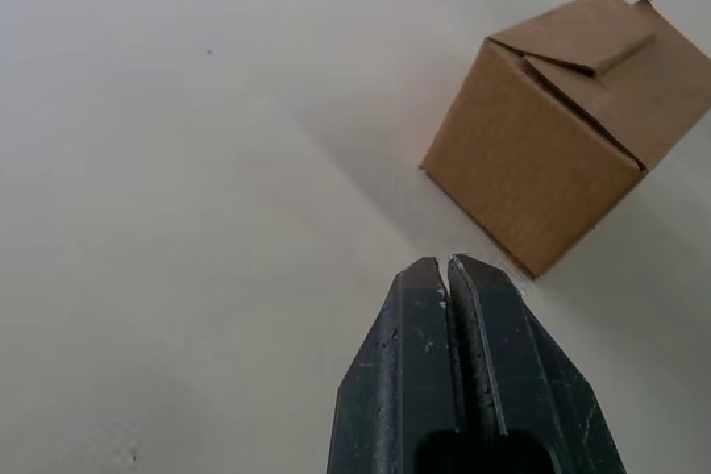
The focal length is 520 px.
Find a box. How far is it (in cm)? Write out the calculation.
Pixel: (577, 98)
Opposite edges: (486, 38), (638, 182)
Apparent size = √((638 - 486)² + (182 - 38)²) = 209 px
True size ≈ 6.3 cm
Depth = focal length · true size / apparent size = 520 · 6.3 / 209 = 15.7 cm
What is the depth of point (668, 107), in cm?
17.6
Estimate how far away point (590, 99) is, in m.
0.159
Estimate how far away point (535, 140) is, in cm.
16.5
